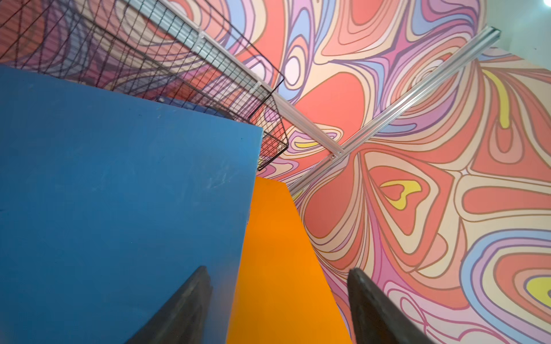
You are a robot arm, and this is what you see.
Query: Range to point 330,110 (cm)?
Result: 59.6
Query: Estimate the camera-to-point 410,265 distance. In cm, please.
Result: 52.2
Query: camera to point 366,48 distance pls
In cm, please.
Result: 48.3
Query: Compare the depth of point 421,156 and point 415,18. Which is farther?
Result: point 421,156
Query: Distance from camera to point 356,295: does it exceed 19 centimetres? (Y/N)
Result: N
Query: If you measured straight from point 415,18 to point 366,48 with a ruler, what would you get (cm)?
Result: 12.3
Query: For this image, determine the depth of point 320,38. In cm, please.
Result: 43.5
